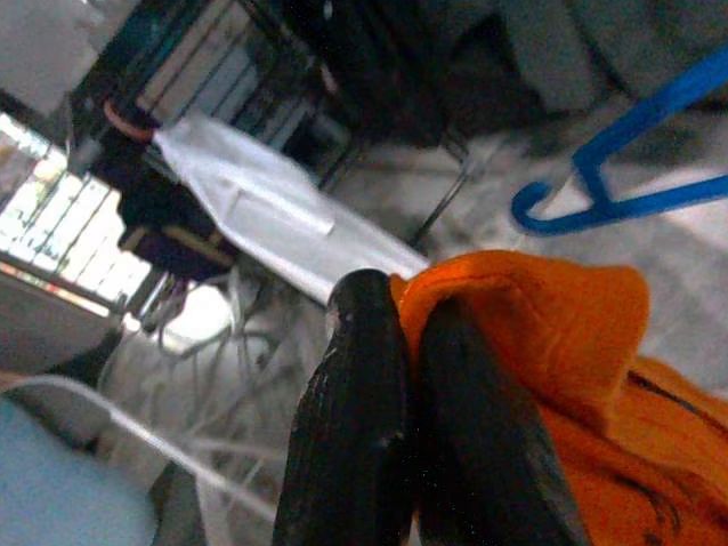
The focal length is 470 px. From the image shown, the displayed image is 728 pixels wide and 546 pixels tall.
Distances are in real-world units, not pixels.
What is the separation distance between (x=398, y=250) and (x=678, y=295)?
1.655 feet

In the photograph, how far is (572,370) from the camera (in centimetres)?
8.0

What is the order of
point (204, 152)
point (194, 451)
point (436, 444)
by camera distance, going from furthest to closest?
point (194, 451), point (204, 152), point (436, 444)

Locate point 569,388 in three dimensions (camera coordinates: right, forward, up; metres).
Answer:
(0.037, 0.081, -0.021)

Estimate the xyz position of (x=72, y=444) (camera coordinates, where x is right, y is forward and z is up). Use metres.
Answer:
(-0.504, 0.794, -0.297)

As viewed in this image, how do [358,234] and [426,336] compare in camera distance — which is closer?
[426,336]

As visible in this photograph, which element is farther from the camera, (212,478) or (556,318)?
(212,478)

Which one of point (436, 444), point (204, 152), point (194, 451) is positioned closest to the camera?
point (436, 444)

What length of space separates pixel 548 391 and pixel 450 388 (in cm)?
3.0

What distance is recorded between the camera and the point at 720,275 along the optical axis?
2.531 ft

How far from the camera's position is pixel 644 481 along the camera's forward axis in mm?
91

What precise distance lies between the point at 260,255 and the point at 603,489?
0.653 m

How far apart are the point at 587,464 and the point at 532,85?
1164mm

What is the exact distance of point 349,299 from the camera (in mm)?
78

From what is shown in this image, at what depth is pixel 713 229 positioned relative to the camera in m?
0.813

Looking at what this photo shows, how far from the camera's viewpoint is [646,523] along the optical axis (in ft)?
0.293

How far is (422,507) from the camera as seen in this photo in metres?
0.065

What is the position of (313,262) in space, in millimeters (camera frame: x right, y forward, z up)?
(-84, 762, 18)

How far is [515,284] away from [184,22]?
68.0 centimetres

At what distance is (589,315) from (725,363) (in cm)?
83.3

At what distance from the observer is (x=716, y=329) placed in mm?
740

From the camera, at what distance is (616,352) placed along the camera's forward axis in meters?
0.079
